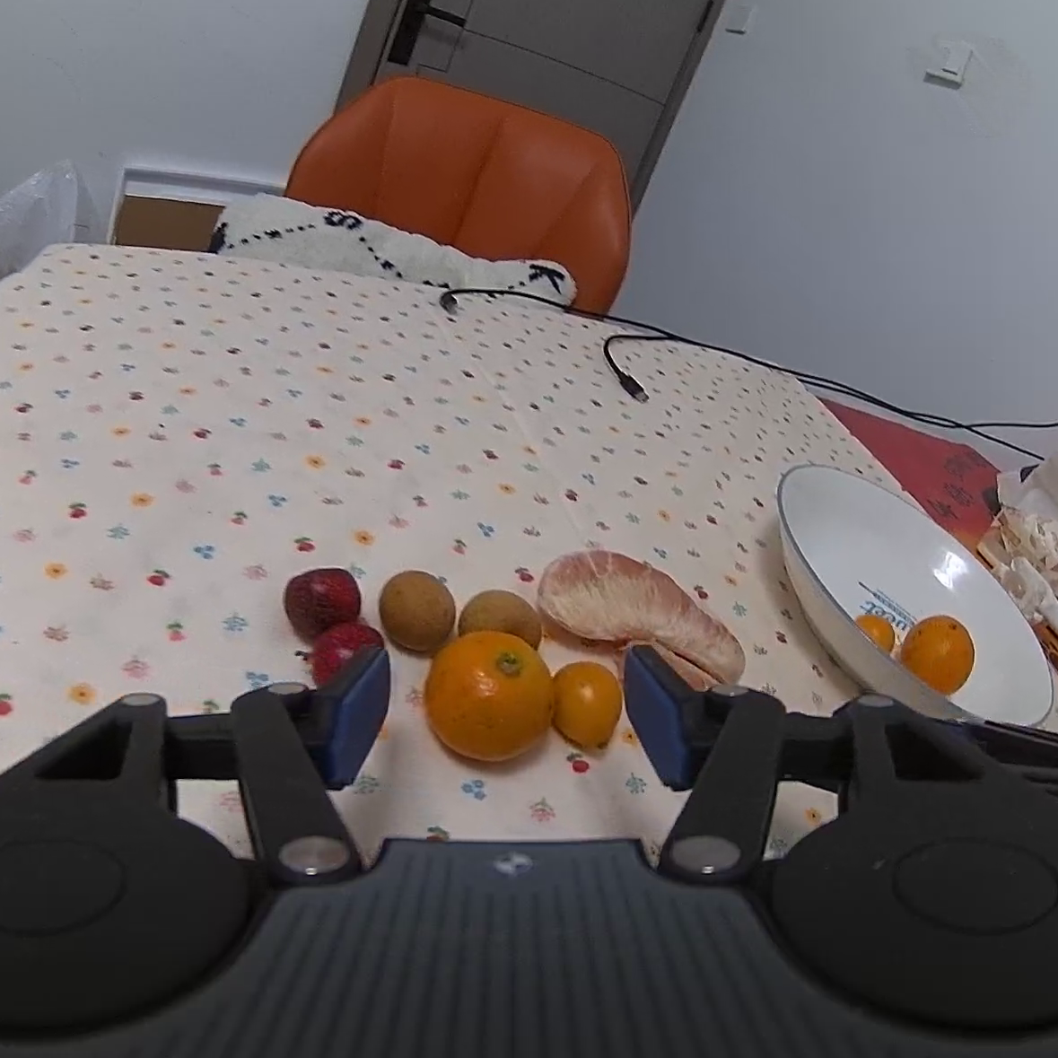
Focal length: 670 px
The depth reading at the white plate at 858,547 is 37 cm.
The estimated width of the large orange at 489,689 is 4 cm.
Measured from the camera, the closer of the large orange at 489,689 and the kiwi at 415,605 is the large orange.
